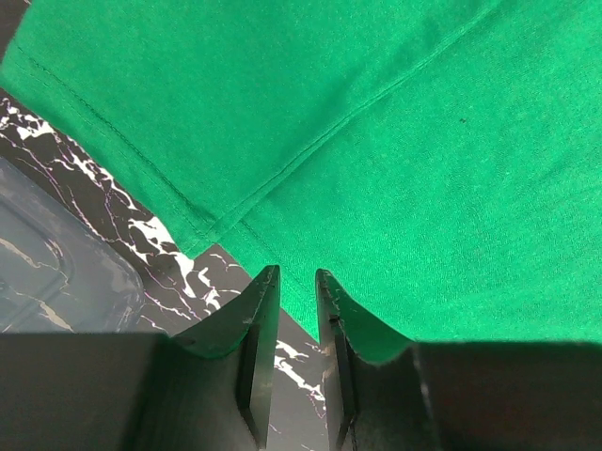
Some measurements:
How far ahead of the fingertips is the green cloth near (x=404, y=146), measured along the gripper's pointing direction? ~1.7 inches
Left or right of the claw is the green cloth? right
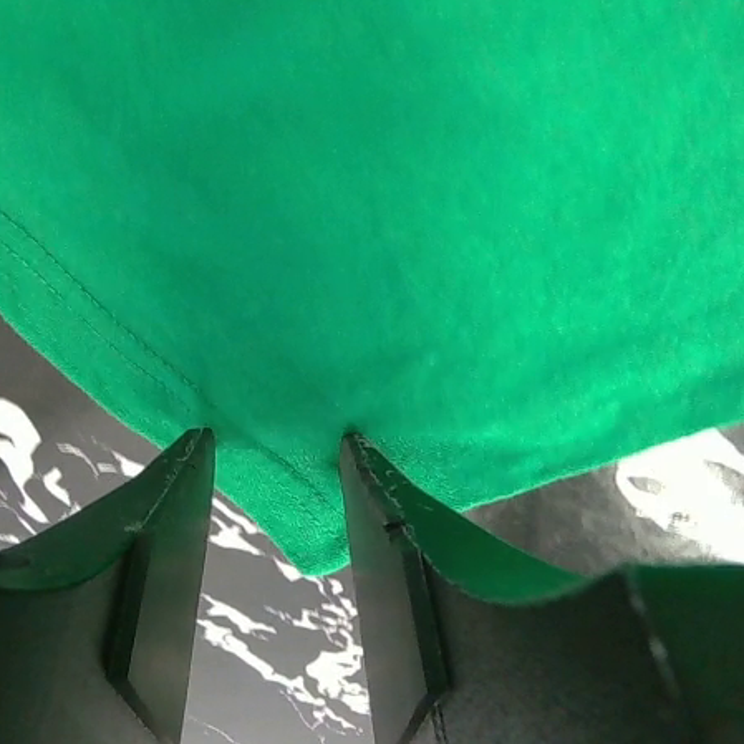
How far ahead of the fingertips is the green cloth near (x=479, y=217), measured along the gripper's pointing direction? ~0.5 inches
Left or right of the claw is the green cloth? right
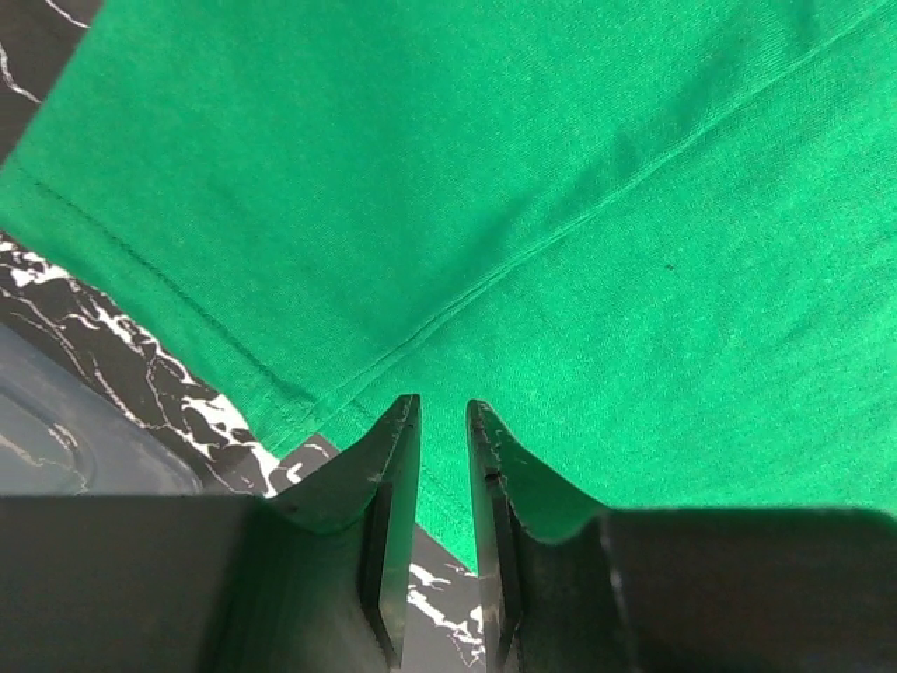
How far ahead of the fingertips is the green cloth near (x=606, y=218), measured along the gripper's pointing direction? ~1.5 inches
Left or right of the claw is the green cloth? right
